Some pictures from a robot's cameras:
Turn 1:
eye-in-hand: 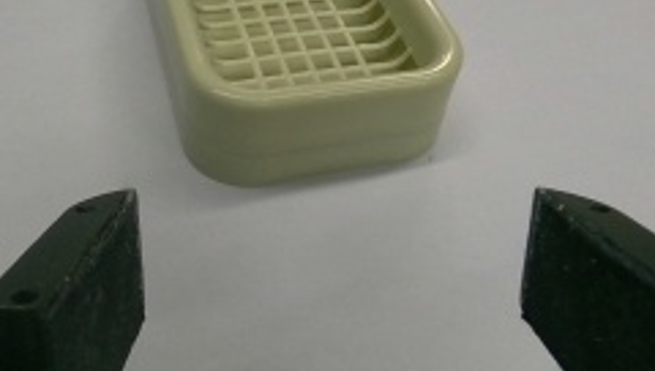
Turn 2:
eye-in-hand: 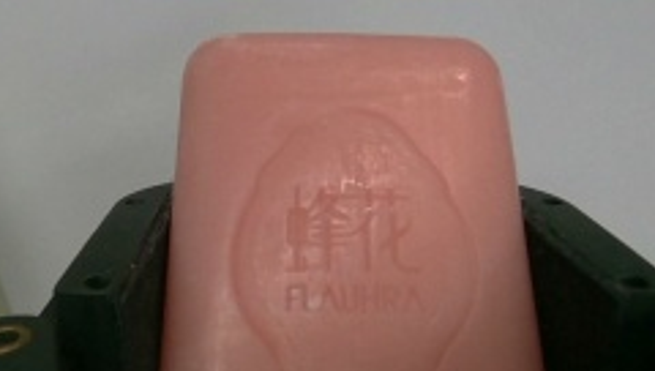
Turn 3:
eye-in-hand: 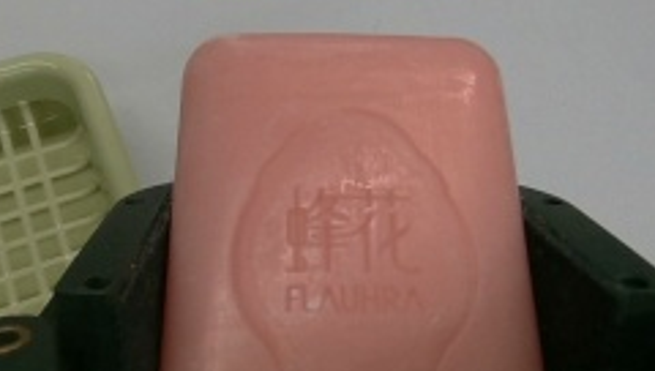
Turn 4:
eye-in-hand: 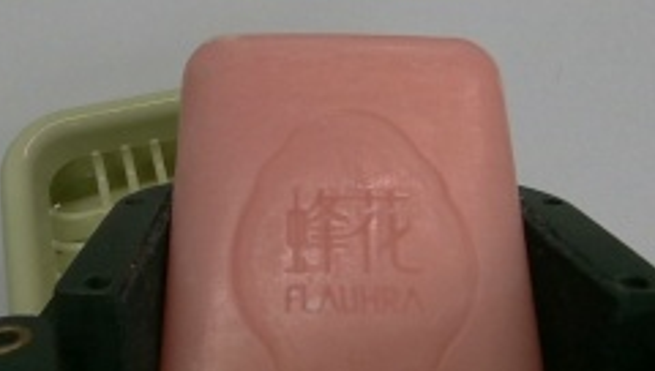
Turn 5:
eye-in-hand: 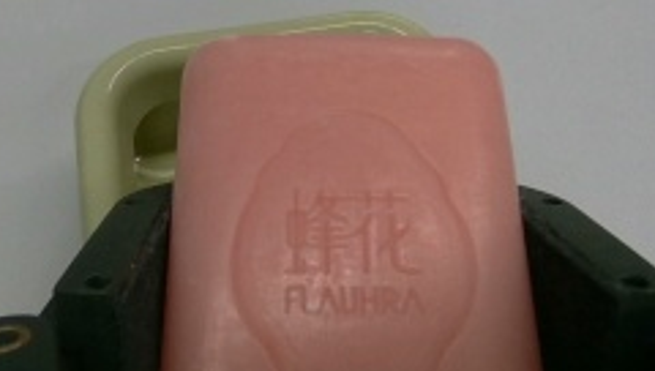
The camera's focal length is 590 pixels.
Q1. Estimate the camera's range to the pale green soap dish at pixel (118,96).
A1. 122 millimetres

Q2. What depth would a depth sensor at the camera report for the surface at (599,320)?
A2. 70 millimetres

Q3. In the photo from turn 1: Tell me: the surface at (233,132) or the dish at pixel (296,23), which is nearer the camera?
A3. the surface at (233,132)

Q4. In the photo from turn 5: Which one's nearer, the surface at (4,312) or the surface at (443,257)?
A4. the surface at (443,257)

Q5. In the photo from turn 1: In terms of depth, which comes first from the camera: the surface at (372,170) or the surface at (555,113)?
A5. the surface at (372,170)

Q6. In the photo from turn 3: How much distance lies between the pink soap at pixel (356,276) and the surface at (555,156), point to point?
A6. 178 millimetres

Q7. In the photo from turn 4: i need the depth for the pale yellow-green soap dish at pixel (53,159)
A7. 159 millimetres

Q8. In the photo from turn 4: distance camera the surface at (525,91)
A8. 230 millimetres

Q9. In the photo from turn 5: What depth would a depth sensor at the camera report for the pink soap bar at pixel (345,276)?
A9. 70 millimetres

